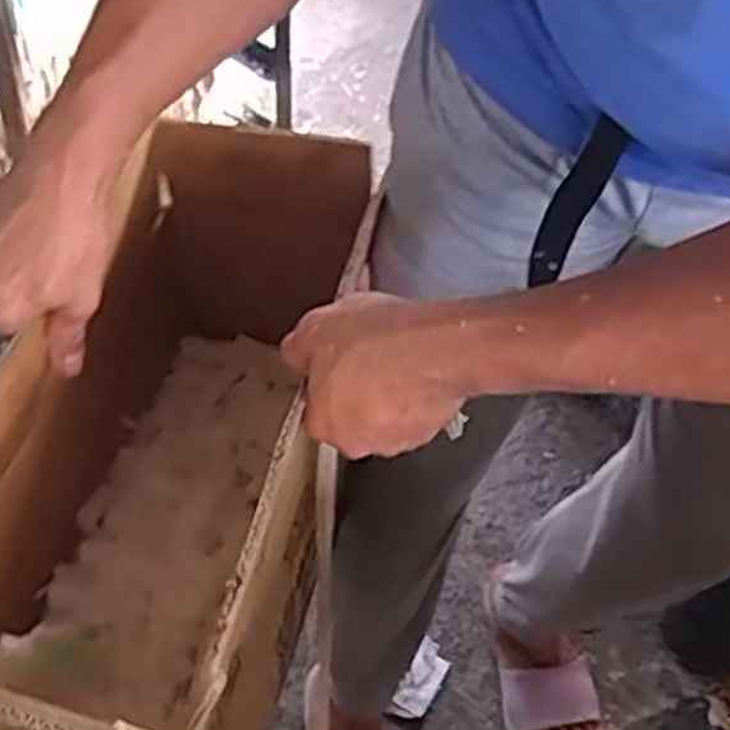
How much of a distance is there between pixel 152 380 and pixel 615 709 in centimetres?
69.3

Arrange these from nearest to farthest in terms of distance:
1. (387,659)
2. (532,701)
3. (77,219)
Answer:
(77,219), (387,659), (532,701)

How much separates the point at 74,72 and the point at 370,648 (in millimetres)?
621

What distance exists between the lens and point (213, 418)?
2.598 ft

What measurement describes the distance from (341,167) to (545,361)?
0.30 m

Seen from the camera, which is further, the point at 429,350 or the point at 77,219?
the point at 77,219

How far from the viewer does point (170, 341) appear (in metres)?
0.81

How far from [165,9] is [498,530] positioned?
0.91m

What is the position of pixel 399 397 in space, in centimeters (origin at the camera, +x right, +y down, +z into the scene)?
(1.7, 1.8, 48.7)

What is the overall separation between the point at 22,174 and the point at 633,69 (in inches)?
12.81

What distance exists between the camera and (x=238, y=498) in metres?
0.73

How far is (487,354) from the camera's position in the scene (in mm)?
453

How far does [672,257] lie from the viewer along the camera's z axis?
0.43 m

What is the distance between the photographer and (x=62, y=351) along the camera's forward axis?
0.58 m

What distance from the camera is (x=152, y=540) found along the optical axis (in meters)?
0.68

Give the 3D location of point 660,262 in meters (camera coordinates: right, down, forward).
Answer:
(0.128, -0.044, 0.428)

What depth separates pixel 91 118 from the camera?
500 millimetres

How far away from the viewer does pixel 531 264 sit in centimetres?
58.2

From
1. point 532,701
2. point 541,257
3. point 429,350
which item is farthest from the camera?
point 532,701

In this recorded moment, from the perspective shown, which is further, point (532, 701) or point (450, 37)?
point (532, 701)

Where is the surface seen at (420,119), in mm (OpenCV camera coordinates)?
(32, -149, 585)

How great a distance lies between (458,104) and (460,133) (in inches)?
0.64

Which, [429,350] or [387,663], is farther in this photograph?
[387,663]
